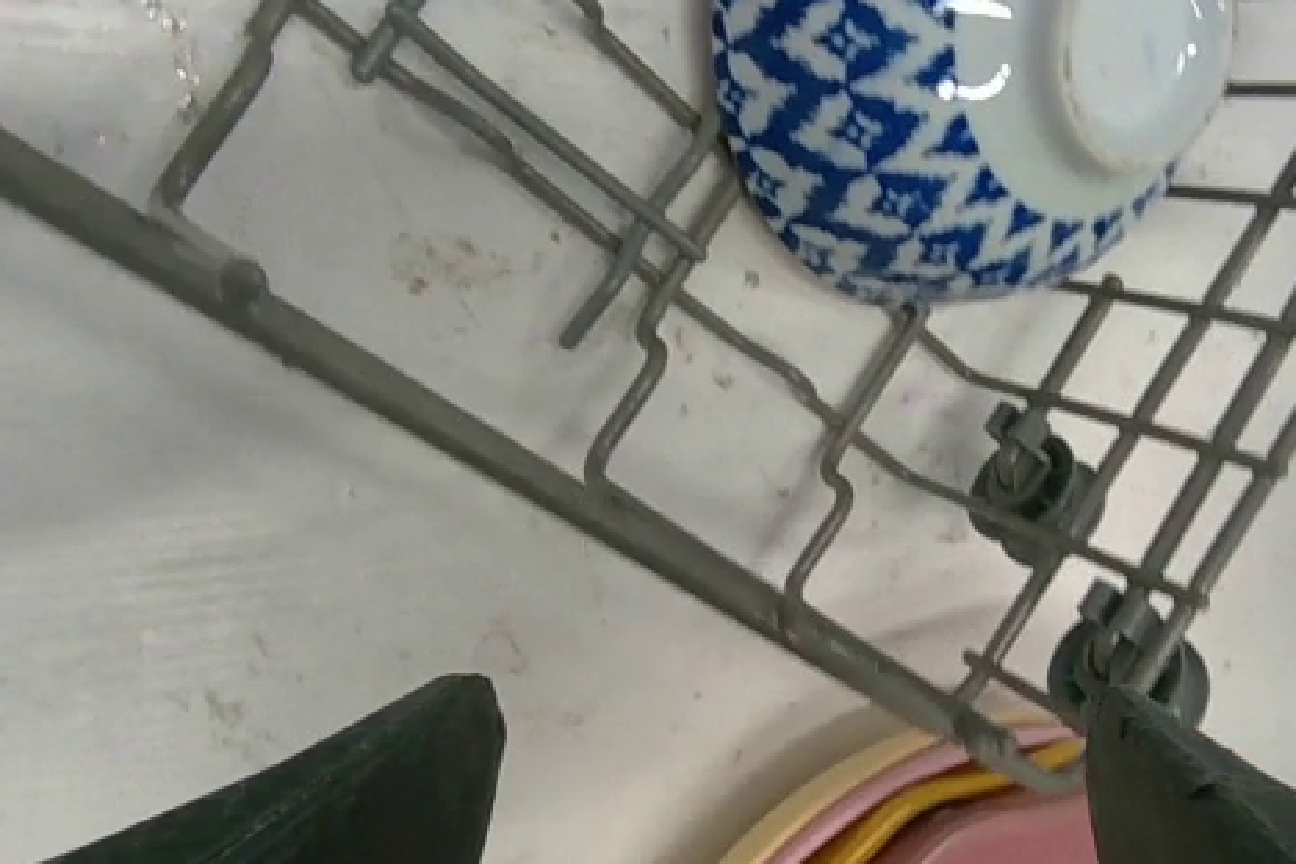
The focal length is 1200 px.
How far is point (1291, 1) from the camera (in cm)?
32.7
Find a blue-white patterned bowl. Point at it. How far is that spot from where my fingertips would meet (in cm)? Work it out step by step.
Where the fingertips would meet: pixel (788, 702), depth ≈ 14.9 cm
Blue-white patterned bowl: pixel (970, 31), depth ≈ 20.5 cm
Ahead = object depth − fingertip depth = 20.5 − 14.9 = 5.6 cm
Right of the fingertips ≈ 2.9 cm
Down from the fingertips ≈ -10.9 cm
Total distance = √(ahead² + right² + down²) = √(5.6² + 2.9² + (-10.9)²) = 12.6 cm
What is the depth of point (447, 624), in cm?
24.2
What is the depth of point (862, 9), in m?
0.205
